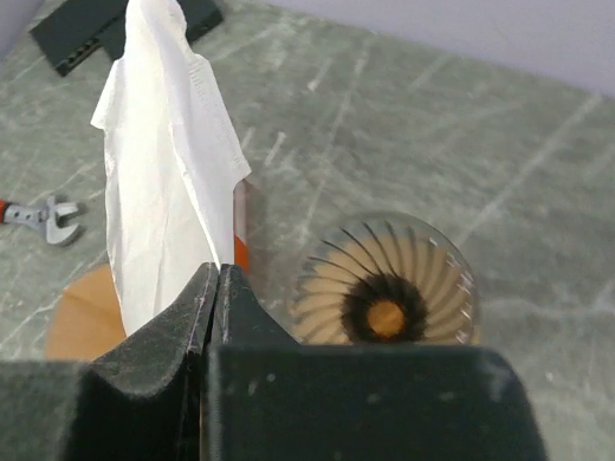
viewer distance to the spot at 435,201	53.1cm.
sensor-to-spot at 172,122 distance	13.1cm.
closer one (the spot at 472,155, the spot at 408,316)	The spot at 408,316.
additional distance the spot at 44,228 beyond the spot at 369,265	22.9cm.
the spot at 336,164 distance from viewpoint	56.7cm.
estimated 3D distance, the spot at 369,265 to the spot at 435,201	18.2cm.
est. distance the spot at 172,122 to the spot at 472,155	45.7cm.
